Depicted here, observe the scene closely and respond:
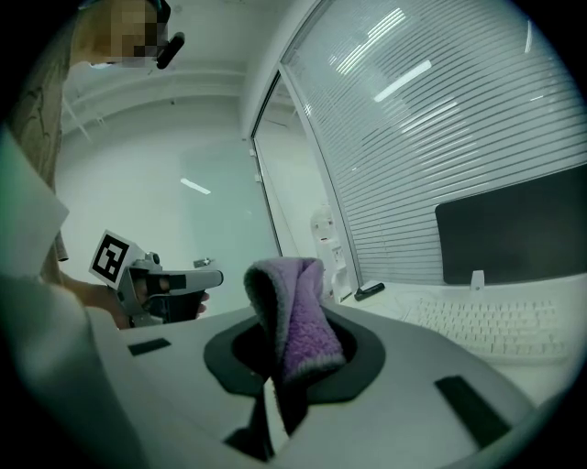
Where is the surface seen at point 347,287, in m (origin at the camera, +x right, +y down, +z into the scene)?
(0.756, 0.817, 1.938)

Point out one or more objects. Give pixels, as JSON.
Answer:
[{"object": "cloth", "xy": [299, 317]}]

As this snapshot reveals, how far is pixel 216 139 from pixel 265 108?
76.9cm

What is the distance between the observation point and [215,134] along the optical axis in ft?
4.780

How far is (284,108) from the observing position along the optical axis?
2306 millimetres

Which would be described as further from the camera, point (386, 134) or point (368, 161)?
point (368, 161)

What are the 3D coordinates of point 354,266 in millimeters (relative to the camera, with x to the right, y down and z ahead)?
(276, 159, 625)

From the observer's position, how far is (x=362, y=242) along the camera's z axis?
596 mm

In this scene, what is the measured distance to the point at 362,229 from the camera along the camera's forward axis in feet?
1.914

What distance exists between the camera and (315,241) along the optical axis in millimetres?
2084

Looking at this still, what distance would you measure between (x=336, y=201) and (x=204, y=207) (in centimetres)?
135.1

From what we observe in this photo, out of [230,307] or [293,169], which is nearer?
[230,307]

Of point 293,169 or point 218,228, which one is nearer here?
point 218,228

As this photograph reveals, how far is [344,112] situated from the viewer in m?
0.495

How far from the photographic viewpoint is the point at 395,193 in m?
0.428

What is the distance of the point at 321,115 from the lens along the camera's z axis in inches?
23.78

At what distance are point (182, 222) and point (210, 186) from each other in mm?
486

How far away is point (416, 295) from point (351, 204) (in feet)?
1.456
